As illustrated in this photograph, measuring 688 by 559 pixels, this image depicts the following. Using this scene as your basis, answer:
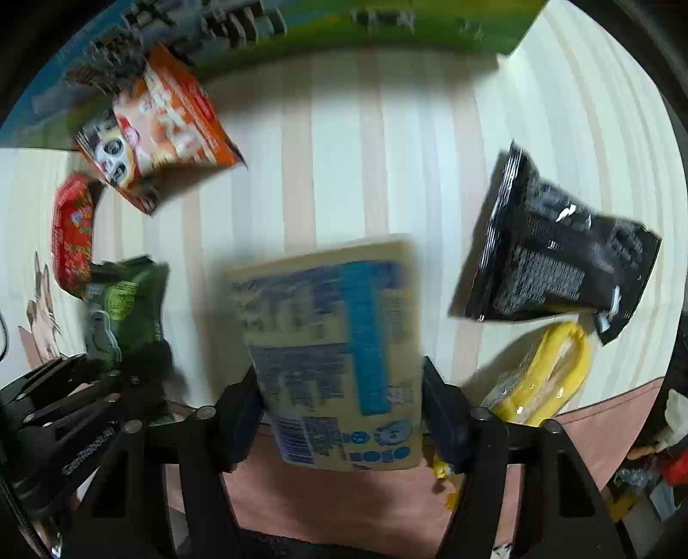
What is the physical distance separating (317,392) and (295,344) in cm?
2.0

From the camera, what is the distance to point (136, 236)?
0.141 m

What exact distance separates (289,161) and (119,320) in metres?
0.125

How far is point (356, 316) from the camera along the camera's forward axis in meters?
0.081

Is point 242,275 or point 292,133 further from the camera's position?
point 292,133

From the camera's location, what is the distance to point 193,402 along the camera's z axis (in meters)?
0.163

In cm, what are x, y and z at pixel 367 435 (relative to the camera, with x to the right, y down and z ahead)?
(0.8, 5.6, 9.1)

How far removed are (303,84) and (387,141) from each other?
59 millimetres

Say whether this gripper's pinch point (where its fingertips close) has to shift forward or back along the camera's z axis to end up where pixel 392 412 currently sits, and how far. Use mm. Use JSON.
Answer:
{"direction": "back", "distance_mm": 41}

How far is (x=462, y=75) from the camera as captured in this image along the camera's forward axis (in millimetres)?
100

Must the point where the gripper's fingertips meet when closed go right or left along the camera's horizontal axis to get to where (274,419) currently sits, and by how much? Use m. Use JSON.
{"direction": "left", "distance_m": 0.030}

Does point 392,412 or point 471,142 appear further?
point 471,142

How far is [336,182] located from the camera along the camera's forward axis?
0.122 m

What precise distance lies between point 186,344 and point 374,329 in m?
0.138

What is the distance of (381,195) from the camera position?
121 mm

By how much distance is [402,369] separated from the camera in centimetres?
8.4

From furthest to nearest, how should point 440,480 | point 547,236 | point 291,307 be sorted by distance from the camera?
1. point 440,480
2. point 547,236
3. point 291,307

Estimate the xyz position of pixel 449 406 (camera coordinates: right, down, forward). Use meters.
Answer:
(0.034, 0.039, 0.079)

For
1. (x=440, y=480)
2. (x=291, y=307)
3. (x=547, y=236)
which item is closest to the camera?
(x=291, y=307)

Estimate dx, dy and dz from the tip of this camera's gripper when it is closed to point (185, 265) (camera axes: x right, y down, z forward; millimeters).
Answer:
(-100, -51, 11)

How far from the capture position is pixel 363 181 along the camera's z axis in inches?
4.75

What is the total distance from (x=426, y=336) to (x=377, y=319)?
6.6cm

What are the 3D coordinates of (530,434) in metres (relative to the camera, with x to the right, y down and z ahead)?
(0.061, 0.048, 0.063)

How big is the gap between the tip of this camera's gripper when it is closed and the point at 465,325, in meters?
0.064

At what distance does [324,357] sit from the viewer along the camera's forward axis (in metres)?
0.085

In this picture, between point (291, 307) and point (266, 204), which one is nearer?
point (291, 307)

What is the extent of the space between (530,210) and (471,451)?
11.1 cm
